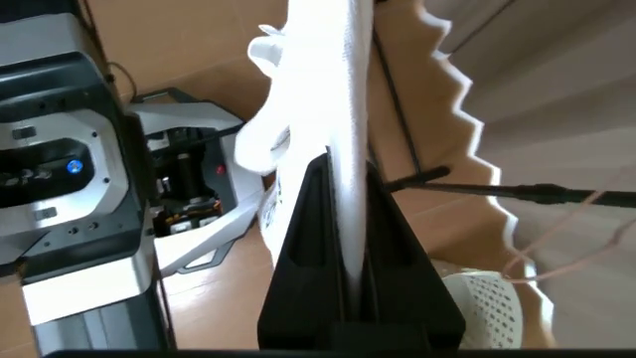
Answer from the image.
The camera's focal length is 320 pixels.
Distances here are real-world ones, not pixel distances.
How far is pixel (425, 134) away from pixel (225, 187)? 78.6 cm
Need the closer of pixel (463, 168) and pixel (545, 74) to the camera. pixel (545, 74)
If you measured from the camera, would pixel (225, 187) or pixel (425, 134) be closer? pixel (225, 187)
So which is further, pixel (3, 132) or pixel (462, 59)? pixel (462, 59)
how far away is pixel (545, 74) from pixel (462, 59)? 39.8 cm
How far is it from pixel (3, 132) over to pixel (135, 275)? 24.3 cm
